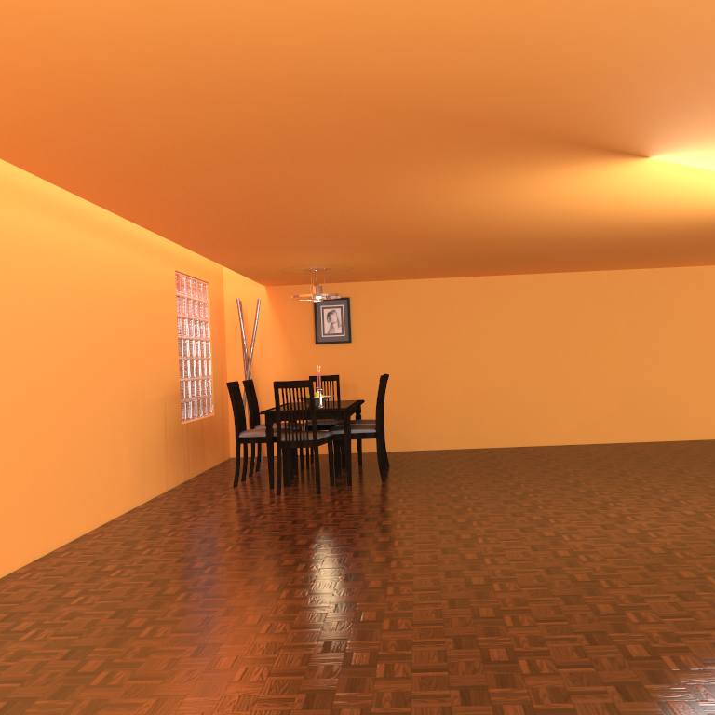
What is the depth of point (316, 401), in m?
6.616
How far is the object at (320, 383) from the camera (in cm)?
638.8
